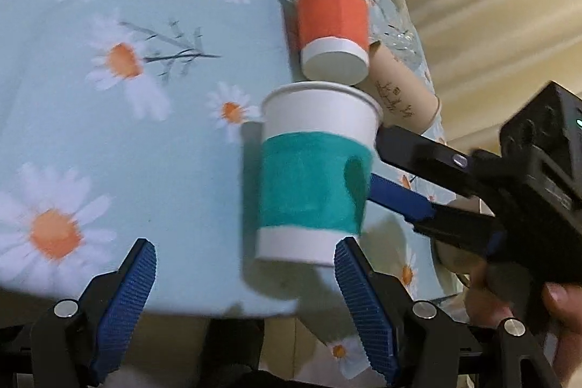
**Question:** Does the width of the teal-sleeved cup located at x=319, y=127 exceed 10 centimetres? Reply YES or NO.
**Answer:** NO

